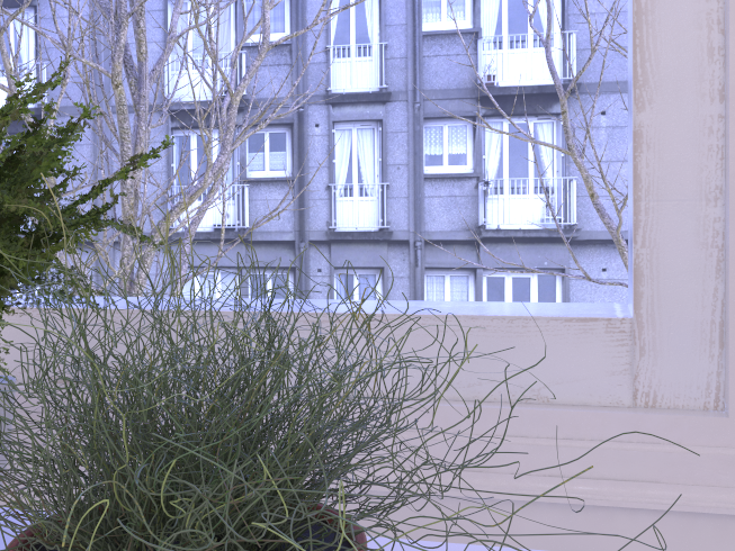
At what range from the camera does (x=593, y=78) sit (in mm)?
4417

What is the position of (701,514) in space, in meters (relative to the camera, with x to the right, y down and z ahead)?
(0.39, 0.28, 1.20)

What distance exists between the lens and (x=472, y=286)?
15.1 feet

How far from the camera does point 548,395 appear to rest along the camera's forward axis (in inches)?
49.7

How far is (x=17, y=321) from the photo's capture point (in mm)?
1422

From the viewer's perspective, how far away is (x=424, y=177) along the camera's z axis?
4.61 meters

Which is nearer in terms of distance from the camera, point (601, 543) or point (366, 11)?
point (601, 543)

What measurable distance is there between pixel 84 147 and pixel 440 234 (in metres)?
1.86

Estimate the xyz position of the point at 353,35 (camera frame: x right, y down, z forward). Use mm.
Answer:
(-63, -1124, 4635)

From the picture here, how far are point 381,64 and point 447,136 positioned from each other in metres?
0.46

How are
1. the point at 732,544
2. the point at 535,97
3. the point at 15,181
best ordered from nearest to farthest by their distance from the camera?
1. the point at 15,181
2. the point at 732,544
3. the point at 535,97

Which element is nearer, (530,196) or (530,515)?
(530,515)

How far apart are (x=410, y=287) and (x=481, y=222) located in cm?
45

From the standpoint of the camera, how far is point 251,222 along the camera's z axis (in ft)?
15.8

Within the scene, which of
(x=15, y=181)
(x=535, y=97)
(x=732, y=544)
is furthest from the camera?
(x=535, y=97)

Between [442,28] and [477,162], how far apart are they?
2.08ft

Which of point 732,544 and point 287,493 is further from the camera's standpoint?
point 732,544

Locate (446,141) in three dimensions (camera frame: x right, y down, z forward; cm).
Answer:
(36, -62, 458)

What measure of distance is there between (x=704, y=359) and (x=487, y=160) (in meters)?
3.38

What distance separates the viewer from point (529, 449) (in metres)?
1.23

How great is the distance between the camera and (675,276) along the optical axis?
4.00 feet

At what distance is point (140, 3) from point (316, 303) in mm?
1734

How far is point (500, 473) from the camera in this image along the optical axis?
4.06 ft
